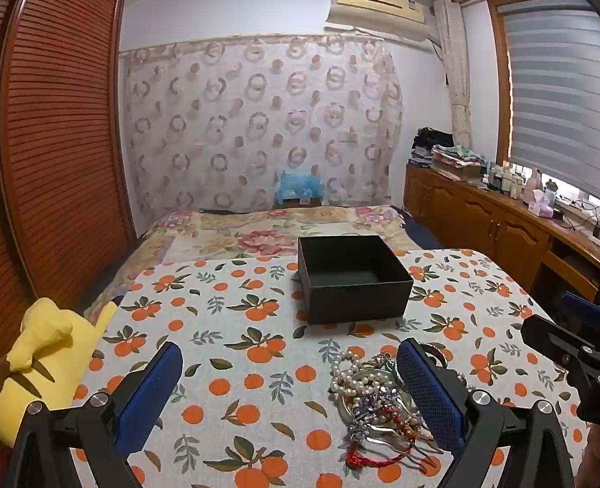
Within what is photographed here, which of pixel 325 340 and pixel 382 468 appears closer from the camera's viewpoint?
pixel 382 468

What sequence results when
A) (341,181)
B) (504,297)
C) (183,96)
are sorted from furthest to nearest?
1. (341,181)
2. (183,96)
3. (504,297)

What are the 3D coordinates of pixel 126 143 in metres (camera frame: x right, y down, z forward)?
(-1.438, -0.885, 1.780)

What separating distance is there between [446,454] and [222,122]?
221.5cm

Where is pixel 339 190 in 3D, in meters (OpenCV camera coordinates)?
(0.338, -0.462, 2.239)

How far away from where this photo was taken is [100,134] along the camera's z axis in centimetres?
84.4

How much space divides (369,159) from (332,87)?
0.687 meters

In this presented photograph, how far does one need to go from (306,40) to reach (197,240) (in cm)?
180.1

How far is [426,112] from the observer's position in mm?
2031

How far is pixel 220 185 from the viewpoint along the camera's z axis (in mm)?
2100

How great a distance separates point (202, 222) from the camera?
1.371 meters

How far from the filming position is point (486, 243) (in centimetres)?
134.8

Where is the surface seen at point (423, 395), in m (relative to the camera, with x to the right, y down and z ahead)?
(0.045, 0.052, 0.076)

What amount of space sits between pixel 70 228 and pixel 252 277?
798 mm

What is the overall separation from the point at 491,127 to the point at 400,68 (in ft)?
3.022

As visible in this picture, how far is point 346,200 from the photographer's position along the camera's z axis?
227.0 cm

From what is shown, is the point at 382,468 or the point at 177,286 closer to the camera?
the point at 382,468

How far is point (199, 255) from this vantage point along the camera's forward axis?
107.8 cm

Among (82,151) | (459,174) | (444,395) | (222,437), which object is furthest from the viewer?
(459,174)

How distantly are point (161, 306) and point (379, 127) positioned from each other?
2.203 meters

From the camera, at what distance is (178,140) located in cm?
188.2

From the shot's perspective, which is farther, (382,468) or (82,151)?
(82,151)

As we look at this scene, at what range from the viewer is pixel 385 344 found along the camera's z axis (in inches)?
11.01
